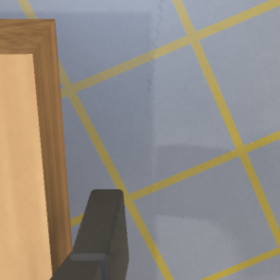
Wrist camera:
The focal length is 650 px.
- depth to pixel 88,72: 11.8 cm
- camera-to-pixel 241,218 distance: 12.9 cm
- pixel 0,6 z distance from camera: 11.4 cm
- Euclidean pixel 88,72–pixel 241,218: 4.2 cm
- direct distance pixel 0,6–pixel 76,78: 1.7 cm
